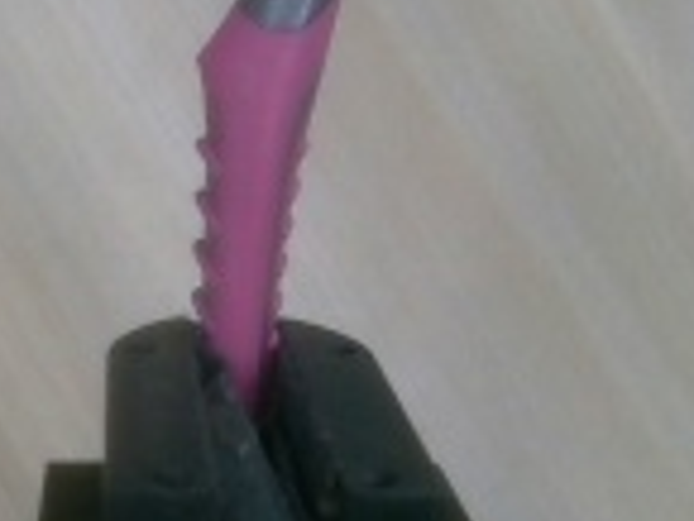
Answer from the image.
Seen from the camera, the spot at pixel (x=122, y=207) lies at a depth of 188 mm.
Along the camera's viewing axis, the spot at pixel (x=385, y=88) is 209 mm out.
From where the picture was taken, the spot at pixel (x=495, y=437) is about 198 mm away.
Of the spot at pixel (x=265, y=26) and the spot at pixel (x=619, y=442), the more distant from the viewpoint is the spot at pixel (x=619, y=442).
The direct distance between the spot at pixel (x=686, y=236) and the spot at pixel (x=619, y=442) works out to 43 mm.
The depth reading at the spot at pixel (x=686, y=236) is 220 mm.
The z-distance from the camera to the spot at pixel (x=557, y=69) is 221 mm.
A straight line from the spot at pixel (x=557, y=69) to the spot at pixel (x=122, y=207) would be 92 mm long.
